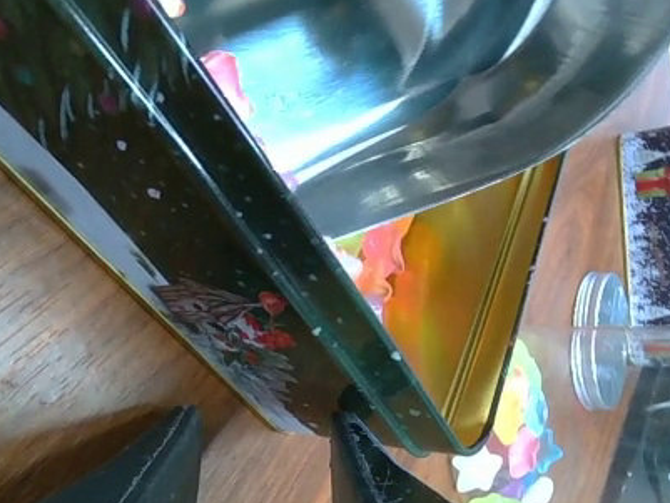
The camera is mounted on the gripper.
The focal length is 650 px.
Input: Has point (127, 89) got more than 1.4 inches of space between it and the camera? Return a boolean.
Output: True
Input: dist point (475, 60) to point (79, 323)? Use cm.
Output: About 13.0 centimeters
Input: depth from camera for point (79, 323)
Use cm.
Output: About 12.8 centimeters
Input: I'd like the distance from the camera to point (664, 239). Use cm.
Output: About 47.1 centimeters
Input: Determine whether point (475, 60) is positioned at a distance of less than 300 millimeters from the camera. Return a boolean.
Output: True
